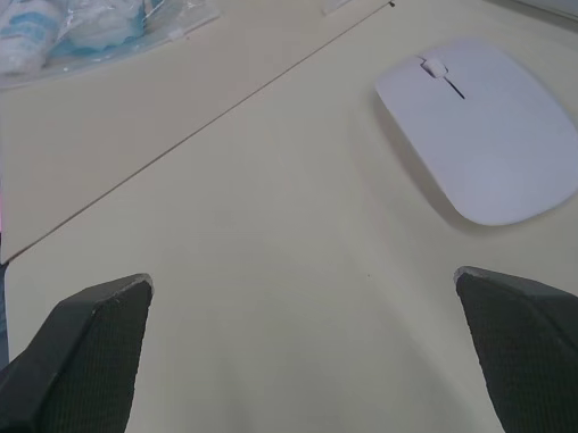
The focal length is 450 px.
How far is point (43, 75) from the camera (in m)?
0.425
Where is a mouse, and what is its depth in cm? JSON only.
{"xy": [500, 146], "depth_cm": 19.1}
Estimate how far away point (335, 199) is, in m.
0.226
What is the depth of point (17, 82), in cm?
43.8
